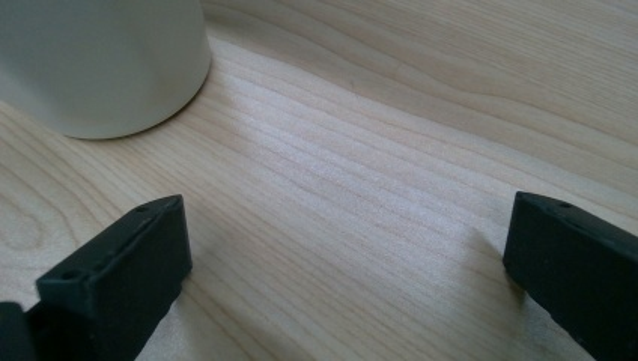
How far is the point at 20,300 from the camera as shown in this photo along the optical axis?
0.297 ft

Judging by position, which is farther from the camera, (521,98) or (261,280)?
(521,98)

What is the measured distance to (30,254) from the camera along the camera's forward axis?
98 mm

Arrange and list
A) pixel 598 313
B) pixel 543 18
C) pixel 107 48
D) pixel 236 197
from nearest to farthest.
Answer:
pixel 598 313 → pixel 107 48 → pixel 236 197 → pixel 543 18

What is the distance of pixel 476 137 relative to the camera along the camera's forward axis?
118 millimetres

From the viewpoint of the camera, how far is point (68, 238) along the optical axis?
0.100 meters

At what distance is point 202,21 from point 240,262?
0.086 m

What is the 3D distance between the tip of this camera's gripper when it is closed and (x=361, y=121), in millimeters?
30

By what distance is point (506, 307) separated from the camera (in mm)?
92

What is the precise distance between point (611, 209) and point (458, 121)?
0.183 feet

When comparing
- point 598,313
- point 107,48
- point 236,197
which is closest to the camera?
point 598,313

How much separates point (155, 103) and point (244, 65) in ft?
0.130

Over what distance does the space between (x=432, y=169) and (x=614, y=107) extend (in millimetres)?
79

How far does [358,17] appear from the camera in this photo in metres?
0.146

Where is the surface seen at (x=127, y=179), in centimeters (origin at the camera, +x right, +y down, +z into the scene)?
(-6.4, 0.0, 11.0)

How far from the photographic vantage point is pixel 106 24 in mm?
81

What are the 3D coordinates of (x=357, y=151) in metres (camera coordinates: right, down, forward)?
(0.014, -0.010, 0.115)

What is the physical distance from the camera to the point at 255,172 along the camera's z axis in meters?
0.111

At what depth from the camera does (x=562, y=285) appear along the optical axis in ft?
0.222

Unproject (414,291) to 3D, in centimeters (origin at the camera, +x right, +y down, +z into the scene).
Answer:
(2.8, 3.2, 9.4)

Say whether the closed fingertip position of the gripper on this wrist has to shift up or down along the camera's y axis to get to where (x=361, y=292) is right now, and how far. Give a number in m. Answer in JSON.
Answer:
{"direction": "down", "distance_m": 0.026}

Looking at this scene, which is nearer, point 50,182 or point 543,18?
point 50,182

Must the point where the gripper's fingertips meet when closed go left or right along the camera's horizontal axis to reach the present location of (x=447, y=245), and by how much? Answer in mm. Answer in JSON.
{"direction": "right", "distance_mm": 31}

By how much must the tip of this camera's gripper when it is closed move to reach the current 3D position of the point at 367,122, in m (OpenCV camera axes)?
(0.009, -0.028, 0.008)

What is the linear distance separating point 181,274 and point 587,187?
0.422 ft

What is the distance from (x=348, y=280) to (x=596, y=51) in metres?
0.143

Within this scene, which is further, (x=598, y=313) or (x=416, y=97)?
(x=416, y=97)
